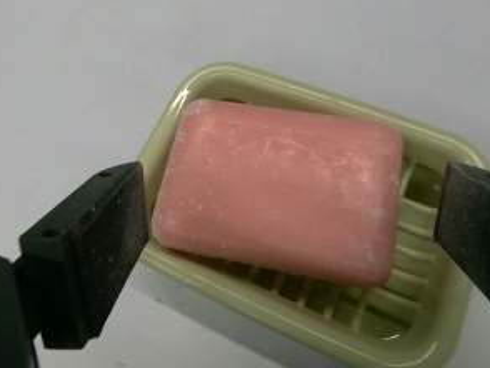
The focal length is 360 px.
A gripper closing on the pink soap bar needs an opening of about 5.1 cm.
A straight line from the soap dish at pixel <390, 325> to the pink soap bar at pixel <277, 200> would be 5.5 cm long.
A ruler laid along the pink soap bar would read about 7.4 cm.
